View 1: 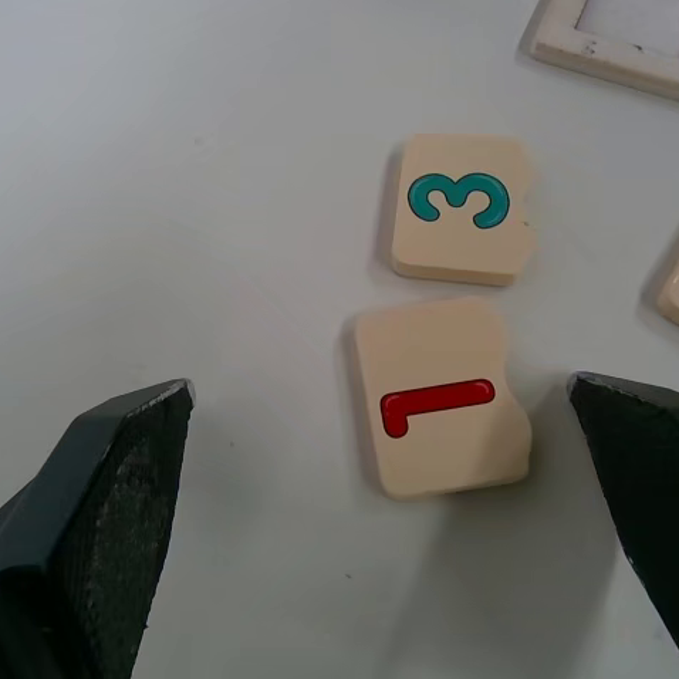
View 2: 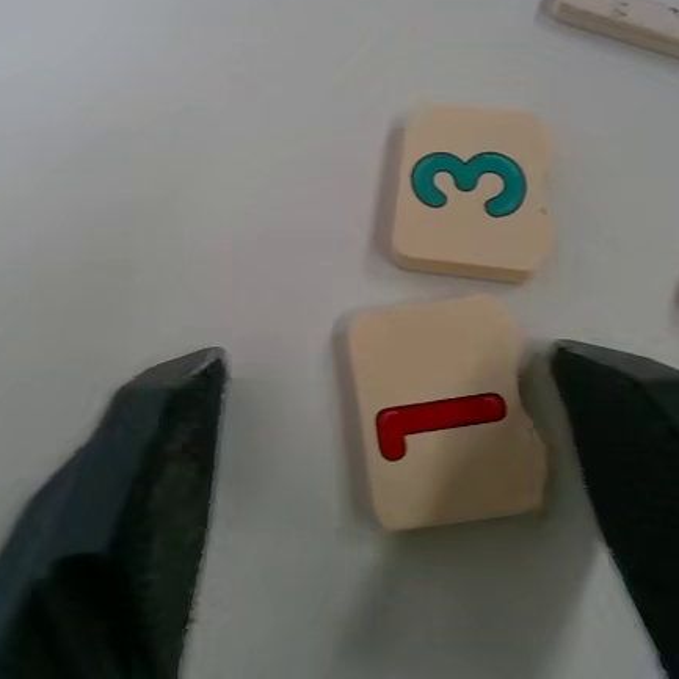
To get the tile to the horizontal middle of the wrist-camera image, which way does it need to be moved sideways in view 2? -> left
